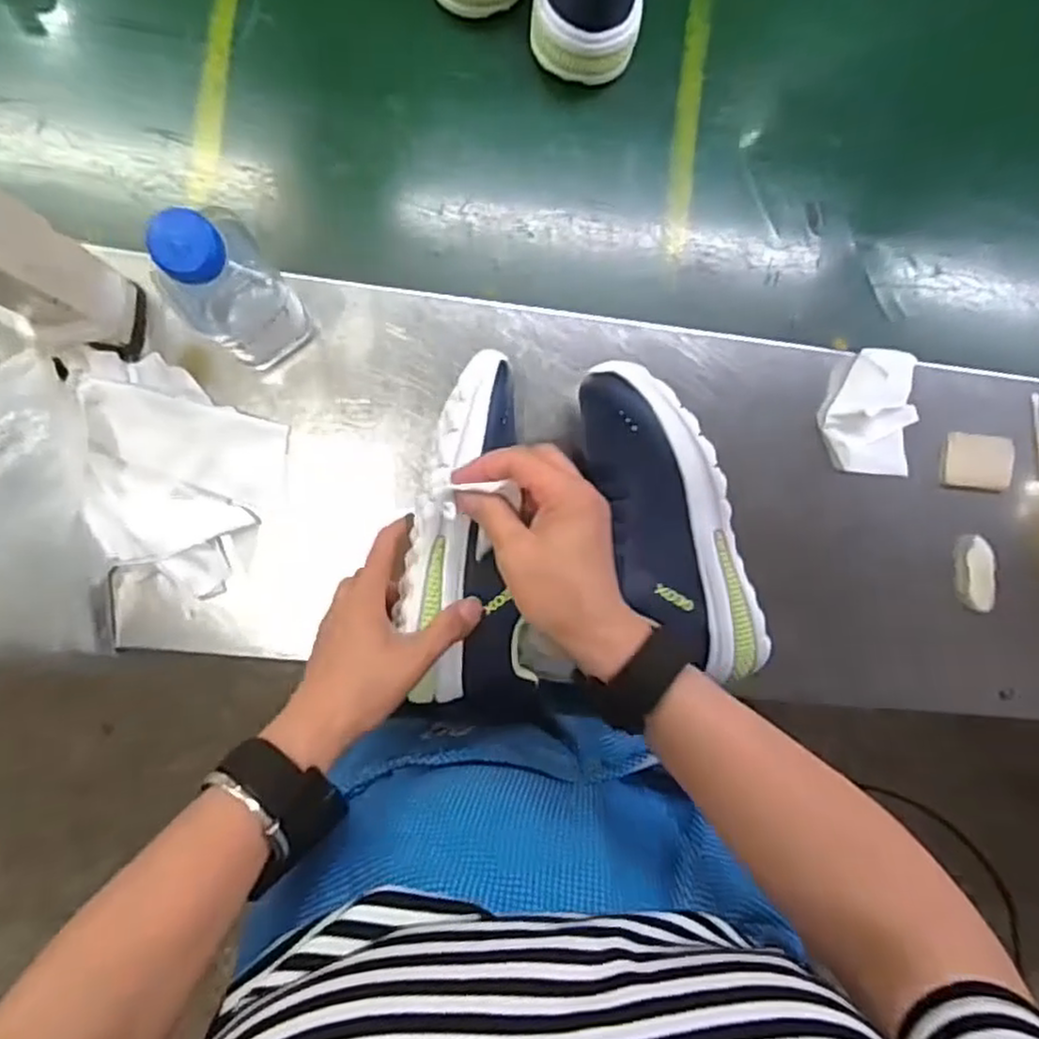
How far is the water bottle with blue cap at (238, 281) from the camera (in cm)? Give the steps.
Endpoints: (161, 210), (279, 364)
Real span ≈ 11.6 cm
Span in the image = sqrt((279 - 161)^2 + (364 - 210)^2) = 194 px
Focal length ≈ 720 px
Depth = focal length * real span / span in the image = 720 * 11.6 / 194 = 43.1 cm
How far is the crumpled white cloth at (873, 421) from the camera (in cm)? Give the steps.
Endpoints: (867, 348), (867, 475)
Real span ≈ 9.7 cm
Span in the image = 475 - 348 = 127 px
Depth = focal length * real span / span in the image = 720 * 9.7 / 127 = 55.0 cm
